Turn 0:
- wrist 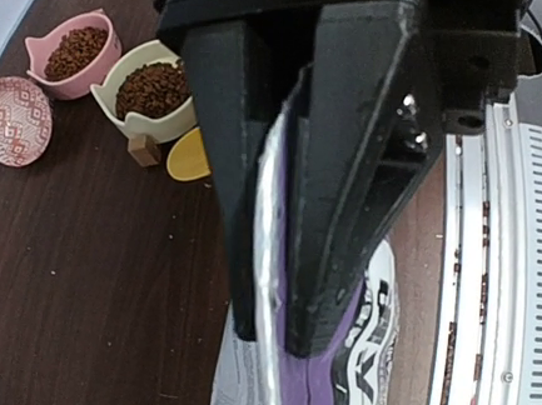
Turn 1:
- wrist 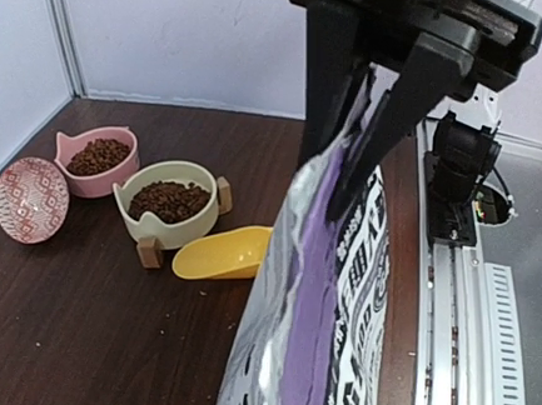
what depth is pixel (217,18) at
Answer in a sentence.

The camera is 71.3 centimeters from pixel (217,18).

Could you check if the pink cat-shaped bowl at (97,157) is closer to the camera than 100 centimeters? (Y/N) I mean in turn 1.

Y.

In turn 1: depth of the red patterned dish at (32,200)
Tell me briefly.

About 54.3 centimeters.

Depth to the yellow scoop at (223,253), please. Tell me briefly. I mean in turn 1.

45.7 centimeters from the camera.

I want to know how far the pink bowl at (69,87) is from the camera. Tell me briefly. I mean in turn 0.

Looks like 48.3 centimeters.

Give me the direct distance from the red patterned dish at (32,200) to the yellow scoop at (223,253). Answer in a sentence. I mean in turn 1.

My estimate is 31.1 centimeters.

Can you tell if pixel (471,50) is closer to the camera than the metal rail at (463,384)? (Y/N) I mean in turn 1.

Y.

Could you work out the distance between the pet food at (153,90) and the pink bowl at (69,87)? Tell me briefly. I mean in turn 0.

Close to 13.2 centimeters.

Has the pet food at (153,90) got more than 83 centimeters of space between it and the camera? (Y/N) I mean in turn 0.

N.

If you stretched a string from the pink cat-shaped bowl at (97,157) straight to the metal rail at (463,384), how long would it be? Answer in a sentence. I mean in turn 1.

I'd say 57.4 centimeters.

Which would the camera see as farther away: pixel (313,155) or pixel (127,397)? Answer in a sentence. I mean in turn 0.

I think pixel (127,397).

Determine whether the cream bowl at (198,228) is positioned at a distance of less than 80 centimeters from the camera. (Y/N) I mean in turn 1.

Y.

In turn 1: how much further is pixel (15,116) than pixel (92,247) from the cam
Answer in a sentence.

That's about 18.1 centimeters.

